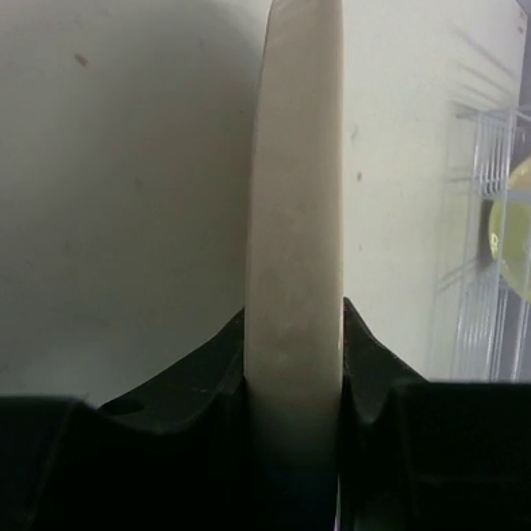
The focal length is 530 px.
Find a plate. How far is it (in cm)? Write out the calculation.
Location: (293, 297)
Endpoints: (250, 215), (341, 216)
Size in pixels = √((341 - 250)² + (216 - 215)²) = 91 px
Actual size ≈ 1.4 cm
Depth = focal length · actual size / size in pixels = 530 · 1.4 / 91 = 8.2 cm
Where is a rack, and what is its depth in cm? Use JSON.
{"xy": [510, 341], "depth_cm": 85.0}
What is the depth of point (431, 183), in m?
0.453
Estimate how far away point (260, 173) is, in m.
0.085
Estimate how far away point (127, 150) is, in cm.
17.0
